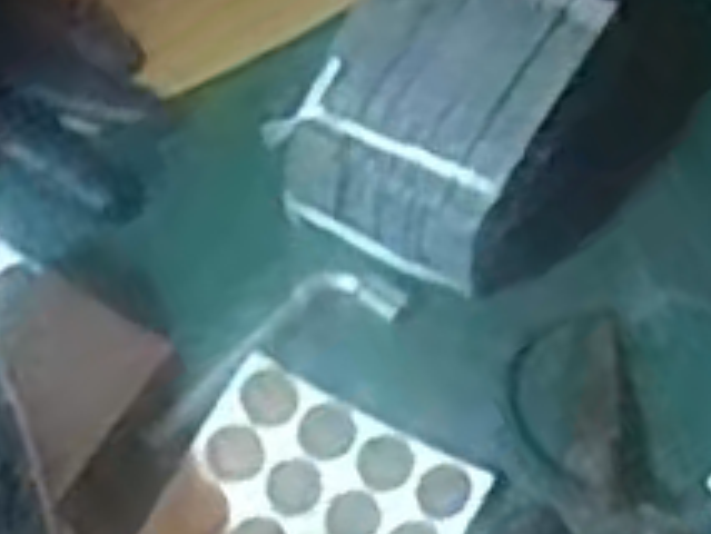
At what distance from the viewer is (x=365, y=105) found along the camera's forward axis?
0.69 meters

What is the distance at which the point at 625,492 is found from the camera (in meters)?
0.73

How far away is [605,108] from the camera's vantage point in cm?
81.4

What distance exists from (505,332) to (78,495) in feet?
0.56

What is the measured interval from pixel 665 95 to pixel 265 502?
0.24 meters

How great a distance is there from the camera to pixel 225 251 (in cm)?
77.9

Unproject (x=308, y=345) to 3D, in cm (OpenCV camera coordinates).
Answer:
(-1.8, 3.0, 75.7)

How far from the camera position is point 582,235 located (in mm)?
791

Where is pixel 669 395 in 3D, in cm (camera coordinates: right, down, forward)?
(11.9, 4.9, 75.3)

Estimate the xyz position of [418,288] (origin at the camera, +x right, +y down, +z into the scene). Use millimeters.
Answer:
(24, 8, 761)

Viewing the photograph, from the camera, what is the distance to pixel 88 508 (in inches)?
28.95

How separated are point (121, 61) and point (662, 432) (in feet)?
0.85

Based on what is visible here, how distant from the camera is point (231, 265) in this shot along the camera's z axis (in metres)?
0.78

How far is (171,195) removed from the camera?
78.8 centimetres

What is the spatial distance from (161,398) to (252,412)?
0.04 m

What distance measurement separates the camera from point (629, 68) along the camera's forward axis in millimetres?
821
